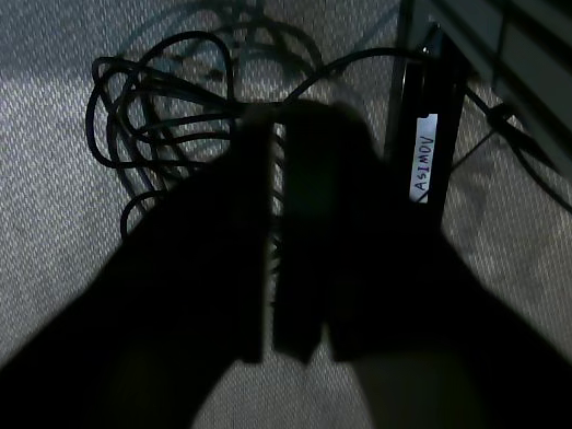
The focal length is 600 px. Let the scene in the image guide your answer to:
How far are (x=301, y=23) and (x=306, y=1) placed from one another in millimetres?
16

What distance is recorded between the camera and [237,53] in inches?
17.81

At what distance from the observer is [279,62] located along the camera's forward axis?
0.455 metres

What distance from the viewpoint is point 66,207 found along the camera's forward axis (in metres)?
0.528

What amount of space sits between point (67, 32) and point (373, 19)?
230 millimetres

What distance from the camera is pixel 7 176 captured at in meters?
0.514

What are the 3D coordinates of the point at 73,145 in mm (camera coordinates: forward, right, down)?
(496, -175, -58)

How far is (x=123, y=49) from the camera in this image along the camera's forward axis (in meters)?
0.453

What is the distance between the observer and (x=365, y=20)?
43.1 cm

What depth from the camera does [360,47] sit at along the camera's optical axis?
17.41 inches

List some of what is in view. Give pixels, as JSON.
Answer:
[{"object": "white tag", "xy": [425, 157]}]

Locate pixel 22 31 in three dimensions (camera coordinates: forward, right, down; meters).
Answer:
(0.446, -0.197, -0.138)

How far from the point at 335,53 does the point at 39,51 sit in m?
0.226

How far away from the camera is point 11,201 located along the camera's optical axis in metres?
0.528
